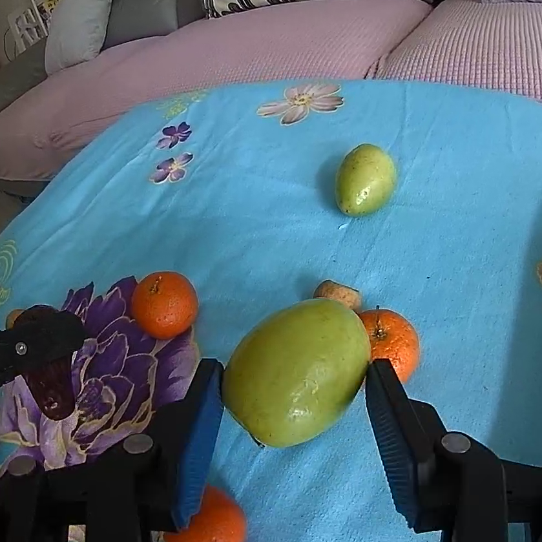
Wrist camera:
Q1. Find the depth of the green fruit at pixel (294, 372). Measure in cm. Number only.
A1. 10.1

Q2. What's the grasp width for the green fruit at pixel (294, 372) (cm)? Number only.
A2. 4.5

